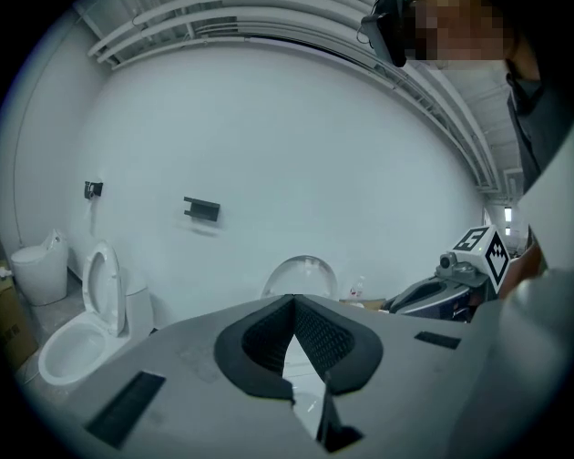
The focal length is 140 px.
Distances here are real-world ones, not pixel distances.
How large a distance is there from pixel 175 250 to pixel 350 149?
48.81 inches

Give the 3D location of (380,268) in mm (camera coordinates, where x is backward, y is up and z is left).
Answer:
(-882, -289, -689)

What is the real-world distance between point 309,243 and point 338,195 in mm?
339

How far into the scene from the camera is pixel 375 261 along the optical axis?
34.25 inches

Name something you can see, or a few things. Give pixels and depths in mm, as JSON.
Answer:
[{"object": "raised toilet seat", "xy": [304, 272], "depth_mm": 559}]

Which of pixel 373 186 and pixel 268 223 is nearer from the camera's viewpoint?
pixel 268 223

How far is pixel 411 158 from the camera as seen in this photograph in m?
0.86

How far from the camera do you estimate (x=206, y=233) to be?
0.69m

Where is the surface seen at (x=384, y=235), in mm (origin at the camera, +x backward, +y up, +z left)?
(-866, -44, -705)

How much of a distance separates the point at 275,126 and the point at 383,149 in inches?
31.17

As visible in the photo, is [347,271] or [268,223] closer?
[268,223]

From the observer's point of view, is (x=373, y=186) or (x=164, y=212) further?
(x=373, y=186)

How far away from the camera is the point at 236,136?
660mm

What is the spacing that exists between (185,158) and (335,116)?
0.98 metres

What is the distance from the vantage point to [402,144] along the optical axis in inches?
32.96

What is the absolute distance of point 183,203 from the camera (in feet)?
2.15

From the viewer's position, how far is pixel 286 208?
2.438 ft

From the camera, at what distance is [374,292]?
0.89 metres
